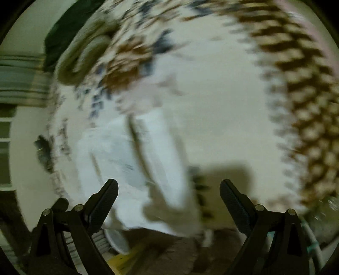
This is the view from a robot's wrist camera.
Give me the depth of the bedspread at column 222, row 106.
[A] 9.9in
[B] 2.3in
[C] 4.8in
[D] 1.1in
C

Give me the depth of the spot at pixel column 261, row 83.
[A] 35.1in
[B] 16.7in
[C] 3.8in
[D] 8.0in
C

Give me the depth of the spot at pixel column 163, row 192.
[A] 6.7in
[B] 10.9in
A

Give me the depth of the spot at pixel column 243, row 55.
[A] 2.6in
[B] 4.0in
B

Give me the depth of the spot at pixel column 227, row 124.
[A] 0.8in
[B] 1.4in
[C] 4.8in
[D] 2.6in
C

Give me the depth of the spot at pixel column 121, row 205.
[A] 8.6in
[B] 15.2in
A

